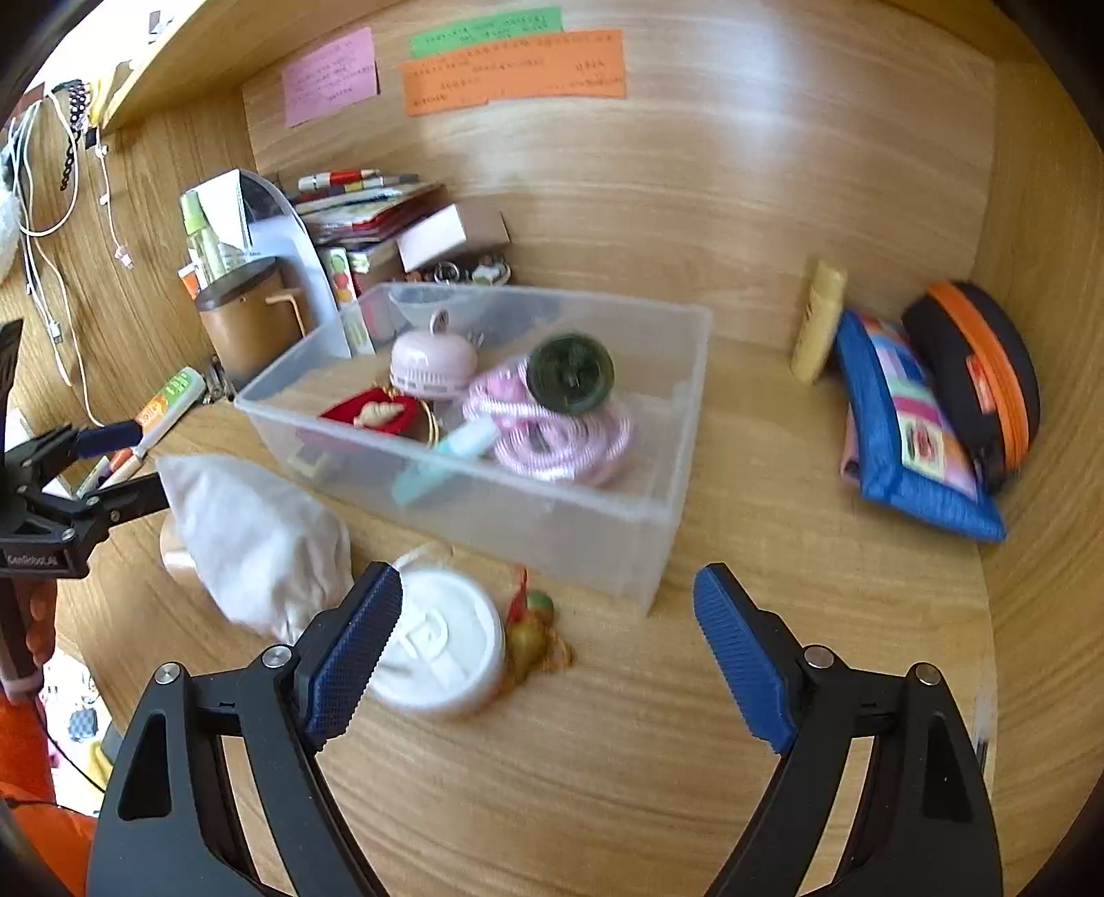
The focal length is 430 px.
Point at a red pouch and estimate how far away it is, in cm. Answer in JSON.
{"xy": [403, 422], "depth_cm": 26.3}
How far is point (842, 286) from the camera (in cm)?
23.6
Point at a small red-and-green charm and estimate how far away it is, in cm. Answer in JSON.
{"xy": [528, 632], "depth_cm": 17.0}
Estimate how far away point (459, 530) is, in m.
0.21
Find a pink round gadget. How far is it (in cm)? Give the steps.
Pixel: (432, 363)
Endpoints: (399, 389), (464, 338)
Size in the image = sqrt((464 - 399)^2 + (389 - 338)^2) = 83 px
Real size ≈ 5.6 cm
Distance from the camera = focal length * real size / size in the image = 430 * 5.6 / 83 = 29.0 cm
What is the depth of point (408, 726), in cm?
15.3
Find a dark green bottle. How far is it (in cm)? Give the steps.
Pixel: (570, 373)
Endpoints: (526, 375), (614, 375)
Size in the image = 614 - 526 = 88 px
Real size ≈ 4.1 cm
Distance from the camera = focal length * real size / size in the image = 430 * 4.1 / 88 = 20.0 cm
